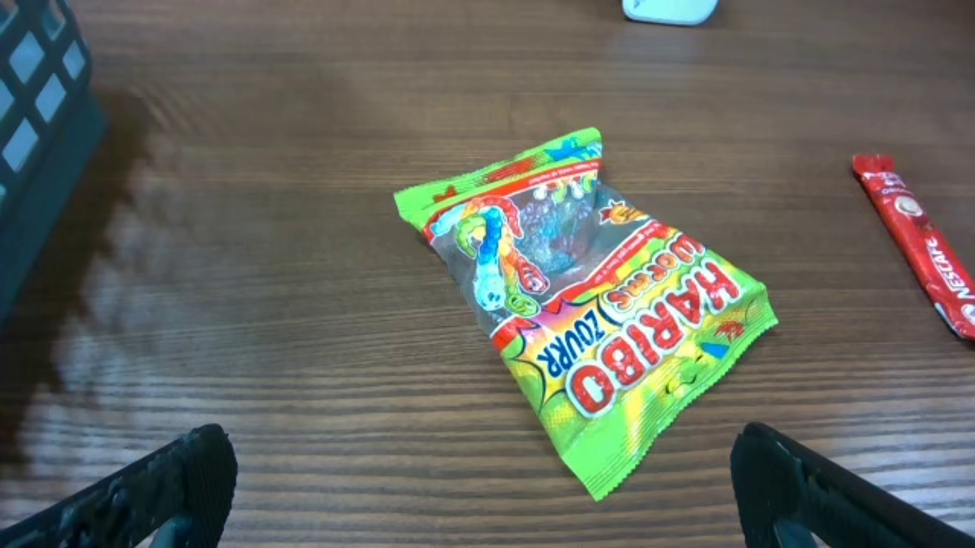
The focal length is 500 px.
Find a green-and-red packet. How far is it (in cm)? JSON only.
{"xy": [620, 314], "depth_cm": 24.1}
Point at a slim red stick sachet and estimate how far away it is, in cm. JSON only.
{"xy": [946, 280], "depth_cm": 30.2}
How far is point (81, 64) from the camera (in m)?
0.276
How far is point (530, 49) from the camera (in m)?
0.416
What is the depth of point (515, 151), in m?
0.342
